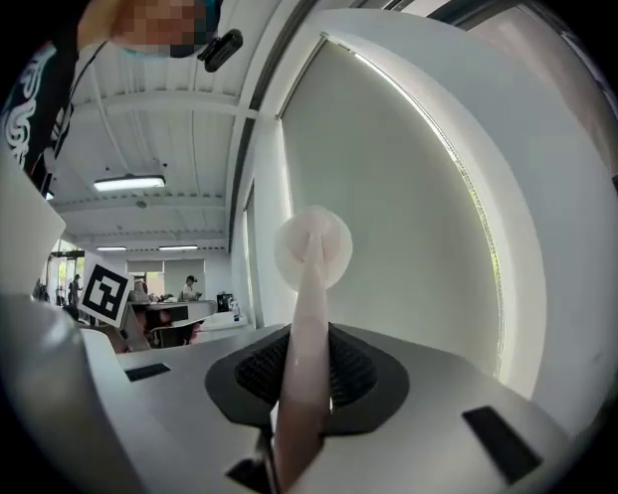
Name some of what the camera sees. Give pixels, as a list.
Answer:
- handle (306, 360)

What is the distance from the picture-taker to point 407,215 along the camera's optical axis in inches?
14.40

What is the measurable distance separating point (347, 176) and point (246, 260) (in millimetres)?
2610

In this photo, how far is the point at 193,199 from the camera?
8.980 feet

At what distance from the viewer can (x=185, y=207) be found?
8.773 ft

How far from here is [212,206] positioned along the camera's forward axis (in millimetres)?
2948

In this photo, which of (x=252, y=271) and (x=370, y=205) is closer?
(x=370, y=205)

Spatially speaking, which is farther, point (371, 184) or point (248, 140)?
point (248, 140)

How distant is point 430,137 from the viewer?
0.929 ft

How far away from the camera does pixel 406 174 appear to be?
1.176 ft

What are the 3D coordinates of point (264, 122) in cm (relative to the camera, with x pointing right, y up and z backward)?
(-42.1, 117.6, -116.3)

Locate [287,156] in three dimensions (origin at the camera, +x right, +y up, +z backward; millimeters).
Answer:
(-166, 690, -1046)

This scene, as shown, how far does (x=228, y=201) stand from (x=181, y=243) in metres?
3.210

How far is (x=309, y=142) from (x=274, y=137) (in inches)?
23.00

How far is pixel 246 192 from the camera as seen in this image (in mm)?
2419

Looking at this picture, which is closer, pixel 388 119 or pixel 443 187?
pixel 443 187

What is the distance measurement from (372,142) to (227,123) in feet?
6.761

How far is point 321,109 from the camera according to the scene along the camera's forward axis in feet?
2.220
